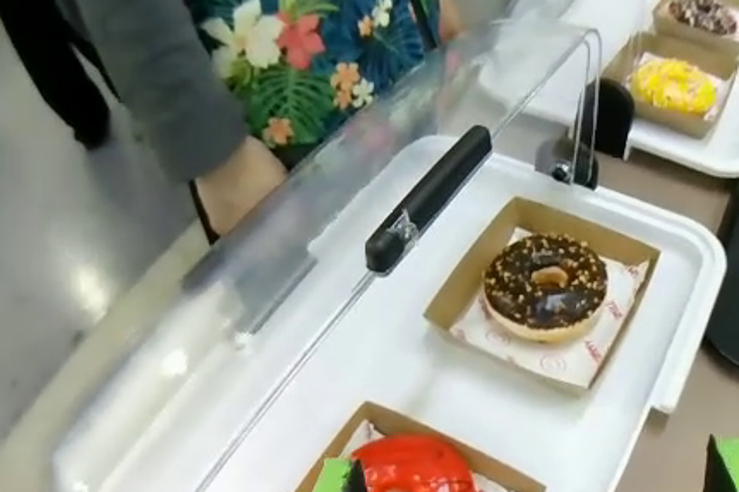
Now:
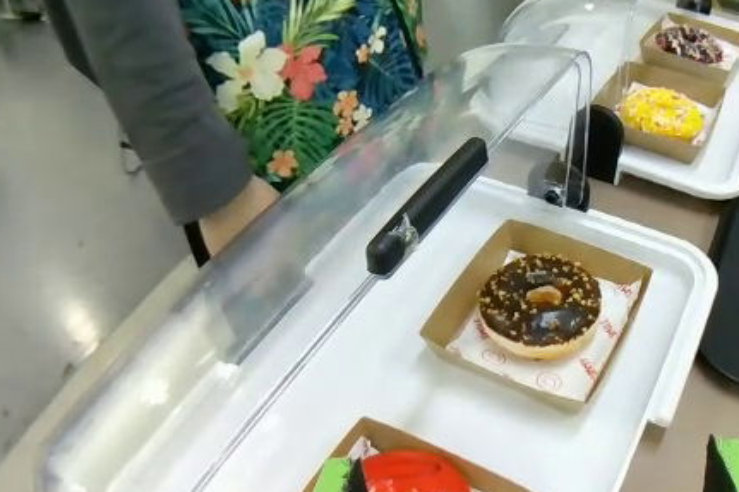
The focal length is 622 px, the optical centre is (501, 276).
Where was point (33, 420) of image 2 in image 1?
[42, 389]
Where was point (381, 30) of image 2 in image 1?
[387, 2]
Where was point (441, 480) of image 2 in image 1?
[443, 467]
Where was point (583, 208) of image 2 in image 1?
[592, 185]
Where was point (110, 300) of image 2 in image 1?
[119, 266]
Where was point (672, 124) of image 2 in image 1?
[684, 98]
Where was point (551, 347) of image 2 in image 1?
[555, 330]
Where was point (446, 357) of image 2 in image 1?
[450, 339]
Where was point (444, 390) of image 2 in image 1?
[448, 372]
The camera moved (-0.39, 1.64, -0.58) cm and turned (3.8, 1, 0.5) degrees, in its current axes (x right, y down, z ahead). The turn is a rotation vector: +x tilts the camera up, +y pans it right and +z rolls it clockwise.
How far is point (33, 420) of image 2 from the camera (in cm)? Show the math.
In image 1: (42, 389)
Lens distortion: too large to triangulate
Depth by eye ~ 126.6 cm
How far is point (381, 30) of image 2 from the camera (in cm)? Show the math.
In image 1: (387, 2)
Lens distortion: too large to triangulate
Depth by eye ~ 60.1 cm
